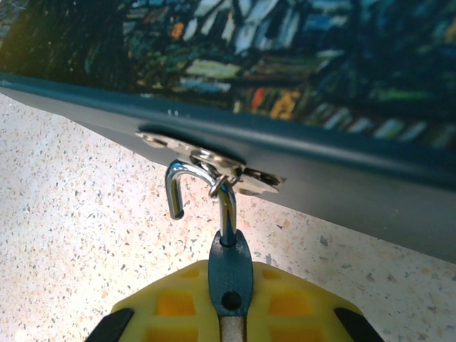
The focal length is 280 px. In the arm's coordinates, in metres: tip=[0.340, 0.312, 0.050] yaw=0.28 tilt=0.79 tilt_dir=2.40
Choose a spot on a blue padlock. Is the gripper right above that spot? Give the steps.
Blue padlock: at (229, 267)
Where the gripper would land: (273, 264)
Error right in the picture ≈ 0.009 m (measured in the arm's xy plane; from this camera angle, the point appears left of the landing spot)
Error up in the picture ≈ 0.006 m
Picture right, in the arm's axes = (cos(yaw), sin(yaw)) = (cos(0.28), sin(0.28)) = (0.961, 0.276)
Picture up, in the arm's axes = (-sin(yaw), cos(yaw)) = (-0.276, 0.961)
Move = error right × picture right + error up × picture up = 0.009 × (0.961, 0.276) + 0.006 × (-0.276, 0.961) = (0.007, 0.008) m
Target = tip + move = (0.340, 0.312) + (0.007, 0.008) = (0.347, 0.320) m
Distance to move = √(0.007² + 0.008²) = 0.011 m
Lined up (within 0.02 m)? 0.011 < 0.02, so yes
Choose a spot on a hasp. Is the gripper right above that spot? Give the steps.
Hasp: at (260, 178)
Where the gripper would land: (273, 264)
Error right in the picture ≈ 0.020 m (measured in the arm's xy plane; from this camera angle, the point appears left of the landing spot)
Error up in the picture ≈ 0.027 m
Picture right, in the arm's axes = (cos(yaw), sin(yaw)) = (cos(0.28), sin(0.28)) = (0.961, 0.276)
Picture up, in the arm's axes = (-sin(yaw), cos(yaw)) = (-0.276, 0.961)
Move = error right × picture right + error up × picture up = 0.020 × (0.961, 0.276) + 0.027 × (-0.276, 0.961) = (0.012, 0.031) m
Target = tip + move = (0.340, 0.312) + (0.012, 0.031) = (0.352, 0.343) m
Distance to move = √(0.012² + 0.031²) = 0.033 m
Lined up (within 0.02 m)? 0.033 ≥ 0.02, so no
